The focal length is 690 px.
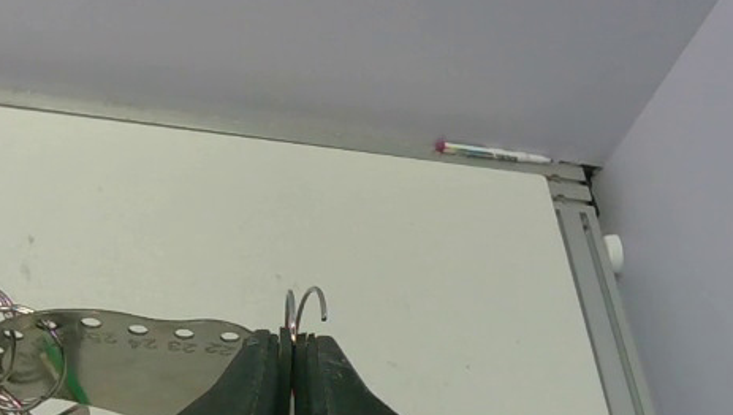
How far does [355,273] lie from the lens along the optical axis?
0.610 meters

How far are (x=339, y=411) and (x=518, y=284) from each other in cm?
57.1

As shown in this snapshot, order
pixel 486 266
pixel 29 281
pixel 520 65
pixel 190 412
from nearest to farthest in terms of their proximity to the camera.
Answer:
pixel 190 412, pixel 29 281, pixel 486 266, pixel 520 65

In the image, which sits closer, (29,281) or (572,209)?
(29,281)

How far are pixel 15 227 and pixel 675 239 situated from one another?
588 mm

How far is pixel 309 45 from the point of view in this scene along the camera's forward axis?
66.7 cm

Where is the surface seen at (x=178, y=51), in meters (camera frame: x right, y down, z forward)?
(-0.184, -0.151, 0.666)

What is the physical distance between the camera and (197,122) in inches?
27.77

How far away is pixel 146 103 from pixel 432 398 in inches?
16.39

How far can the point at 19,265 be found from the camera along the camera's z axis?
535mm

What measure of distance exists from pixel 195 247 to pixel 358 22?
0.256 meters

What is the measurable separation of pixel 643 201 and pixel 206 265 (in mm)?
436

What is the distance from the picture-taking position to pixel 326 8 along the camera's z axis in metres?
0.638

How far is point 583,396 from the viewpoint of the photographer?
0.577 meters

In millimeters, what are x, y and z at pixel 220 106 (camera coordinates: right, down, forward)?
(-153, -105, 718)

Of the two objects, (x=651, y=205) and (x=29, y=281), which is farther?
(x=651, y=205)

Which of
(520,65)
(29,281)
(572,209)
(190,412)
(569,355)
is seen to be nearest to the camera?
(190,412)

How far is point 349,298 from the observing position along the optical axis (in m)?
0.588

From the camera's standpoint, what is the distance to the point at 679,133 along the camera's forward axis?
67.6 cm

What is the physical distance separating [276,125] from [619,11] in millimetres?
342

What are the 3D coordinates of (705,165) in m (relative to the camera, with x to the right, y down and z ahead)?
(0.295, -0.035, 0.632)

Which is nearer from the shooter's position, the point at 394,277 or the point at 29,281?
the point at 29,281

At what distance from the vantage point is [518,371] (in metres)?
0.578
